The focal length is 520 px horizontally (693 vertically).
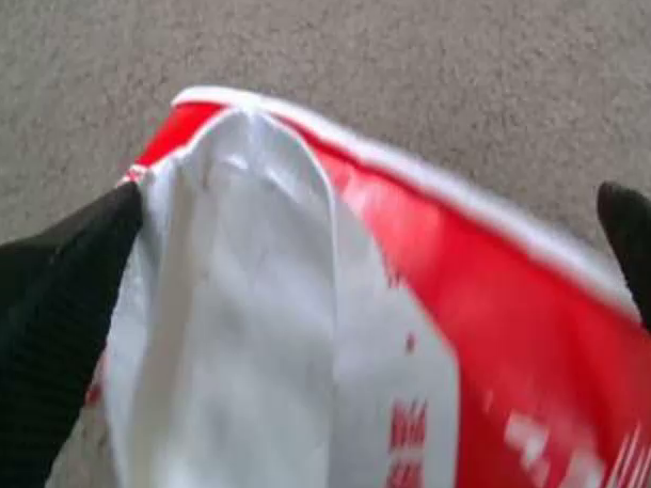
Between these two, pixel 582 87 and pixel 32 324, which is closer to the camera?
pixel 32 324

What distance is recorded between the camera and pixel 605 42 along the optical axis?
19.4cm

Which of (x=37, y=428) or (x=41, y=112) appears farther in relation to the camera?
(x=41, y=112)

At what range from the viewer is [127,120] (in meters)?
0.196

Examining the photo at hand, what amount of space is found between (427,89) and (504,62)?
31 millimetres

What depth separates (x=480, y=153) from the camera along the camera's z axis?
0.186m

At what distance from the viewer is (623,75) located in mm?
190

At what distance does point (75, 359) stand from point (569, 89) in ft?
0.573

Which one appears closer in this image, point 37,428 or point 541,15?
point 37,428

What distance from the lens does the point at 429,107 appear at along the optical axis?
19.1 cm

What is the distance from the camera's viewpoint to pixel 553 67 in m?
0.192

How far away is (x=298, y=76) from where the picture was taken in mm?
198

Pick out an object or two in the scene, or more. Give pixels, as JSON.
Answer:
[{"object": "cup", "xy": [365, 345]}]

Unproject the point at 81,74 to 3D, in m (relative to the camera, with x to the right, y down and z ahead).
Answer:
(-0.096, -0.050, 0.202)

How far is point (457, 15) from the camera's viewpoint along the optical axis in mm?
201

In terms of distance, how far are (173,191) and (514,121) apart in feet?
0.414

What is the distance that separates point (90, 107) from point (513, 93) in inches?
6.30

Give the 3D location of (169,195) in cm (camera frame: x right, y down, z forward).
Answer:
(-3.6, -0.8, 12.1)
